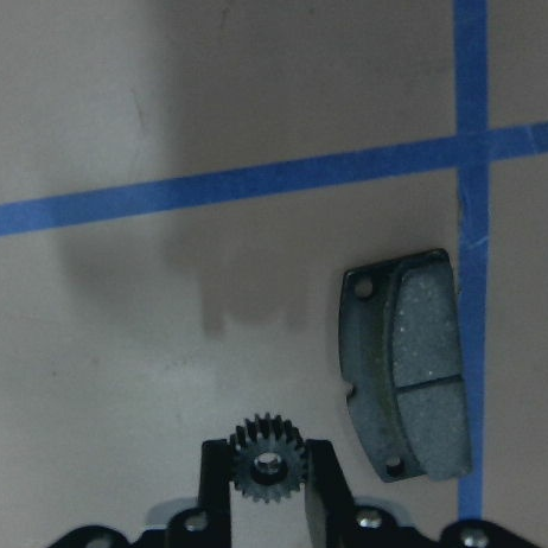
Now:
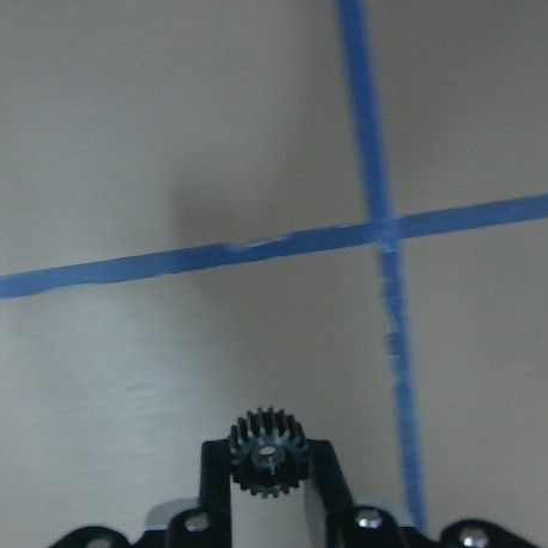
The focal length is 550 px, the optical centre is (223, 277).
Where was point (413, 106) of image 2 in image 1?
out of view
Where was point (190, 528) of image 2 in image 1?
on the gripper
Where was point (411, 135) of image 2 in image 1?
out of view
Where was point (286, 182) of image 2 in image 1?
out of view
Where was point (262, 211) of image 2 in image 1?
out of view
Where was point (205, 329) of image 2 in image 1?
out of view
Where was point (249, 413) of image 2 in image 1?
moved
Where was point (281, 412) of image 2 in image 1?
moved
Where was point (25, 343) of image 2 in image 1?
out of view
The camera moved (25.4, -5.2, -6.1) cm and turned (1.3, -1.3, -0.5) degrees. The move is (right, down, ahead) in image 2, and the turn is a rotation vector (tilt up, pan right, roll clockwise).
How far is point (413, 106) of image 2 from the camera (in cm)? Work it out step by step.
Same point in image 1: out of view, so can't triangulate
Depth by eye ≈ 21.3 cm
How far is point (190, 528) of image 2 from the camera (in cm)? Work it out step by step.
Same point in image 1: it moves with the camera, so can't triangulate
Depth by eye ≈ 11.1 cm
